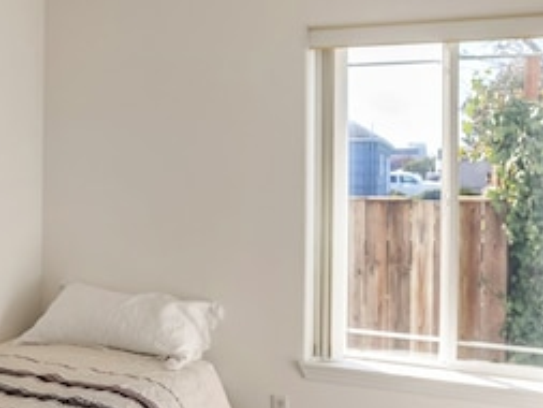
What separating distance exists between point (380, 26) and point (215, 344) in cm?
161

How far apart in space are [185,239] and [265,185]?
1.56 ft

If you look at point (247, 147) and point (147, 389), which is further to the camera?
point (247, 147)

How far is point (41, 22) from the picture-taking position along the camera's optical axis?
3.77 m

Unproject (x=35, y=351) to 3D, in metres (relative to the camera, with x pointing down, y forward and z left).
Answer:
(0.66, 3.18, 1.06)

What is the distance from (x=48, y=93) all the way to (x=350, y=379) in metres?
2.09

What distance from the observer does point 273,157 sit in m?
3.40

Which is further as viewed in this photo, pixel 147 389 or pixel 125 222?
pixel 125 222

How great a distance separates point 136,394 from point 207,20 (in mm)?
1771

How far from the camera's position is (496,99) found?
3.26 meters

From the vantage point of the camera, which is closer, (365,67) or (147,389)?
(147,389)

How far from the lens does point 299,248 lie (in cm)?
336

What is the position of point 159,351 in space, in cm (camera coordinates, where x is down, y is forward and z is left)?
(65, 317, 49)

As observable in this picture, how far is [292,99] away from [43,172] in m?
1.38

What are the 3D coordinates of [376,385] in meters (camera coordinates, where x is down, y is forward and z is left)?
(0.79, 3.27, -0.45)

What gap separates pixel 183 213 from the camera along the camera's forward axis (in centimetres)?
354

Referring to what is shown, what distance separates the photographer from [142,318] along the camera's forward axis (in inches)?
128

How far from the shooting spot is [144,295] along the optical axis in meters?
3.38

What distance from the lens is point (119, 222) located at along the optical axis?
12.0 ft

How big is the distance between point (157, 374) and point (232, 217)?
85 centimetres

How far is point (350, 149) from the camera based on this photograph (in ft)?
11.4
